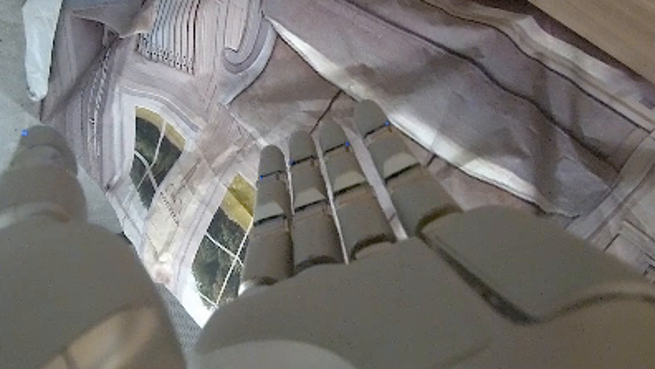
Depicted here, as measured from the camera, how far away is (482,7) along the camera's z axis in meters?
0.526

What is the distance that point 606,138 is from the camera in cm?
50.3

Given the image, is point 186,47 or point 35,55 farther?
point 35,55

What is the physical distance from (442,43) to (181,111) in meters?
0.519

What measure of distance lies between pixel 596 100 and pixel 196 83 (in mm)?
647

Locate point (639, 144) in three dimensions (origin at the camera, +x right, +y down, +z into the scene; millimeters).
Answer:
(370, -45, 495)

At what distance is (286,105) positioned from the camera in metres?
0.626

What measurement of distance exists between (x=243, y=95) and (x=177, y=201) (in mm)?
235

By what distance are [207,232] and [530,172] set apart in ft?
1.684

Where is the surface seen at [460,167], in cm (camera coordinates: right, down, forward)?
(18.5, -2.2, 55.7)

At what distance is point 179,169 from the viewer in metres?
0.740

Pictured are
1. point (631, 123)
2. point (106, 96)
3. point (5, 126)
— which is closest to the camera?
point (631, 123)

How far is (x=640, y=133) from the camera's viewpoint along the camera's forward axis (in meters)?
0.493

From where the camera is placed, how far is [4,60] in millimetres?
822

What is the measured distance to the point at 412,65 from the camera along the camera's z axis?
0.555 metres

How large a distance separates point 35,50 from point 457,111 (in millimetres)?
958

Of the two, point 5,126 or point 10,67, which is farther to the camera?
point 5,126

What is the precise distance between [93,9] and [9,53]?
0.257 m

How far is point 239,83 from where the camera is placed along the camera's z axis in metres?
0.680

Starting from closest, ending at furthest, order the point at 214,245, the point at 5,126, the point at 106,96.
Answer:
the point at 214,245 < the point at 106,96 < the point at 5,126

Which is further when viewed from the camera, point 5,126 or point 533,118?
point 5,126

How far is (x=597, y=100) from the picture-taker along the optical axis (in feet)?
1.654

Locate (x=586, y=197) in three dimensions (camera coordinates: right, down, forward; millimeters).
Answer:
(317, 15, 504)
